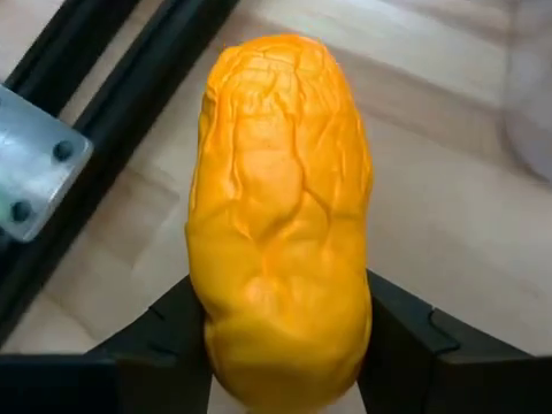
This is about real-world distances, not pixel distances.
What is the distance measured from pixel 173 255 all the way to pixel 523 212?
0.135 m

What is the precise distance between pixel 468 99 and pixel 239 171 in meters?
0.117

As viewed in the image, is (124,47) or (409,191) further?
(124,47)

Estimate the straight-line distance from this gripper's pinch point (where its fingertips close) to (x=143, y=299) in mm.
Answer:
76

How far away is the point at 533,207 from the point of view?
138 mm

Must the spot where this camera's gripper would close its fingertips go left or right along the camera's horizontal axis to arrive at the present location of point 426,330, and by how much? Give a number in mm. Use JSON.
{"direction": "right", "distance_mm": 25}

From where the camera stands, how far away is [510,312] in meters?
0.131

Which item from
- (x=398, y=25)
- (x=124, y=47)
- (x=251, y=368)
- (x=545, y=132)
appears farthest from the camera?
(x=124, y=47)

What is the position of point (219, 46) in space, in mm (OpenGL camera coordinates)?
(-28, 78, -180)

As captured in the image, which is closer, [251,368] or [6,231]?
[251,368]

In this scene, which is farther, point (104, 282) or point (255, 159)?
point (104, 282)

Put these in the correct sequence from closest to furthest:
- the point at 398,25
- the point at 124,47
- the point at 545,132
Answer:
the point at 545,132 → the point at 398,25 → the point at 124,47

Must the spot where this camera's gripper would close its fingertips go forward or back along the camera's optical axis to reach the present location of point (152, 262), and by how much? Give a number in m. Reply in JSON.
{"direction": "forward", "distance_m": 0.048}

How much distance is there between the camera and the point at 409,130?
154mm

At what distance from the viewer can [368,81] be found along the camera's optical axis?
163 millimetres

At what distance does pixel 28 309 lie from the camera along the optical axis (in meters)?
0.162

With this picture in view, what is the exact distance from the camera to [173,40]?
0.529ft

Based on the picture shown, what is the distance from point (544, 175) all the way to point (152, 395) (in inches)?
5.92

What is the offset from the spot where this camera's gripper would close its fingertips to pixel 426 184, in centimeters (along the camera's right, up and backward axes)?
(5.6, 2.9, -3.7)

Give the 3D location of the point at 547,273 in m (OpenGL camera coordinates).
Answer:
(0.092, -0.022, -0.132)

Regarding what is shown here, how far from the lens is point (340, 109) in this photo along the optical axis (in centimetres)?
8.8

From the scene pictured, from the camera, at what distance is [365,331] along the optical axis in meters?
0.078

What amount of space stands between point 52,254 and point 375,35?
174 millimetres

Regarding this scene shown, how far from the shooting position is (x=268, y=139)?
8.0cm

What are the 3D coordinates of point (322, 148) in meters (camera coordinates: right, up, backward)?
(0.010, 0.013, -0.082)

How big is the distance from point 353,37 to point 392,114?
0.138ft

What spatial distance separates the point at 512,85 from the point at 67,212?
7.42 inches
